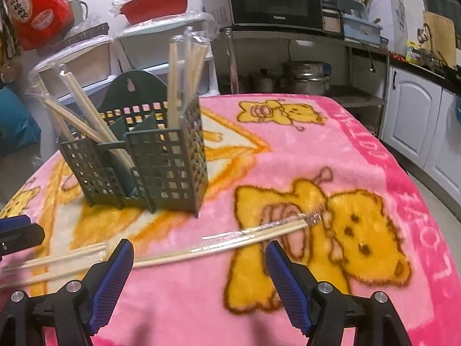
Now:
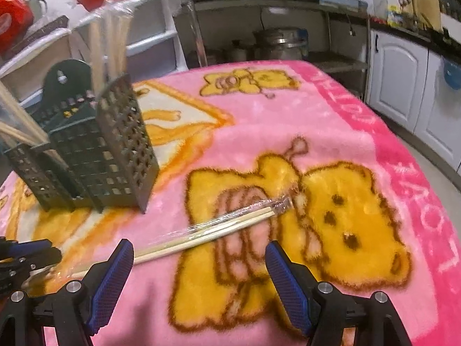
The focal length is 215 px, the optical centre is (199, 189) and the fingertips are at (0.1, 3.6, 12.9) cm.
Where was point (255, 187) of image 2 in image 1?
[292, 204]
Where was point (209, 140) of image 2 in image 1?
[252, 162]
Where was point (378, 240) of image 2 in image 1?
[385, 250]
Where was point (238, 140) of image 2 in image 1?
[276, 165]
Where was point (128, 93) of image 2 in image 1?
[197, 111]
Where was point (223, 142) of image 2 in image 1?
[264, 165]
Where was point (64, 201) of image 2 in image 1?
[115, 199]
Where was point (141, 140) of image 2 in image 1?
[201, 154]
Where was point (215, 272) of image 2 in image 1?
[262, 267]
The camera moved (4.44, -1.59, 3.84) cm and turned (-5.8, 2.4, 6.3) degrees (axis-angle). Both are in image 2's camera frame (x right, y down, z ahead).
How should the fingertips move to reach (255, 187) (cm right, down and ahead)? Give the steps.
In image 1: (292, 204)
Lens distortion: too large to triangulate
Depth ≈ 20.0 cm
Right of the camera ≈ 5.4 cm
Down from the camera ≈ -0.2 cm
From the fingertips = (right, down, depth) − fingertips = (5.4, -0.2, 20.0) − (0.1, 3.6, 12.9) = (5.3, -3.8, 7.1) cm
Would closing now pinch that exact spot? no
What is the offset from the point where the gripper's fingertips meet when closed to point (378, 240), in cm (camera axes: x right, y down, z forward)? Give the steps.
In image 1: (385, 250)
Lens distortion: large, but it mostly cancels out here
With the camera's turn undone = (385, 250) rotated by (5.8, -2.4, -6.3) degrees = (371, 206)
Shift in y = 206 − 240 = -34 px
Pixels from centre = 206 − 189 = 17 px
Depth = (focal length × move down − pixels from centre × move ahead) / shift = (215 × (-1.59) − 17 × 3.84) / (-34) = (-341.85 − 65.28) / (-34) = -407.13 / (-34) = 12.0 cm
Right of the camera ≈ 14.0 cm
Down from the camera ≈ 4.0 cm
From the fingertips = (right, down, depth) − fingertips = (14.0, 4.0, 12.0) − (0.1, 3.6, 12.9) = (13.9, 0.4, -0.9) cm
Would closing now pinch that exact spot? no
